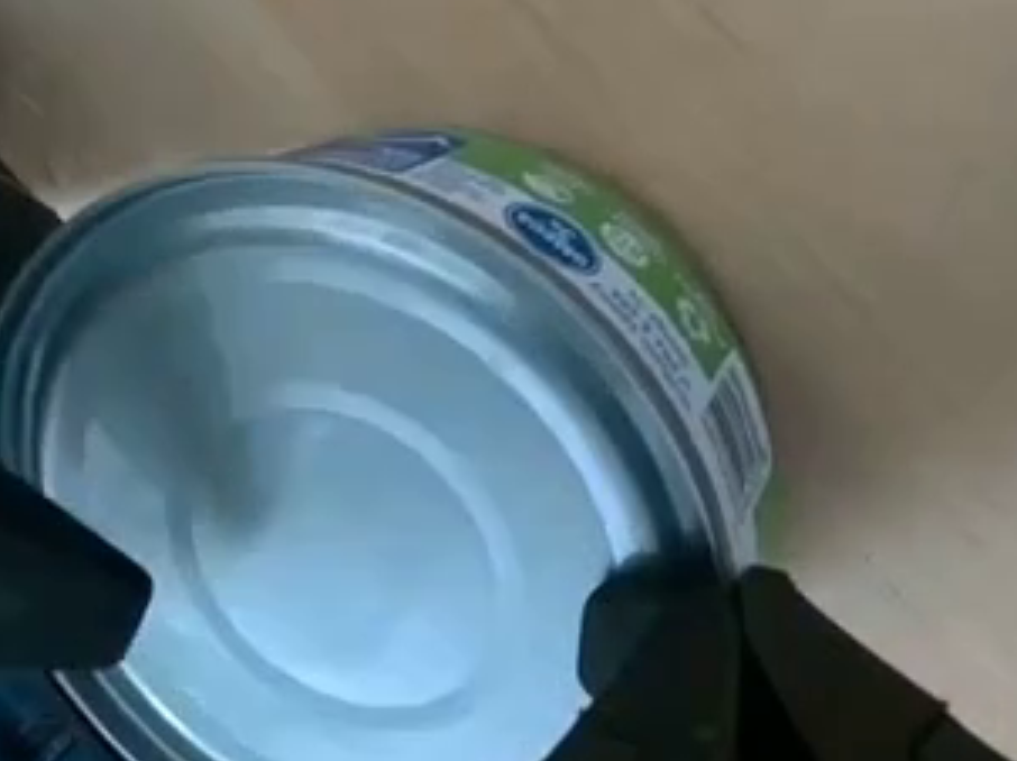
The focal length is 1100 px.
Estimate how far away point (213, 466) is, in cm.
11.1
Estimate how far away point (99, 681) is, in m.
0.126
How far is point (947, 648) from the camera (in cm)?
12.5
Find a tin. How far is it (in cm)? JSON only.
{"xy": [362, 375], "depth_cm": 10.1}
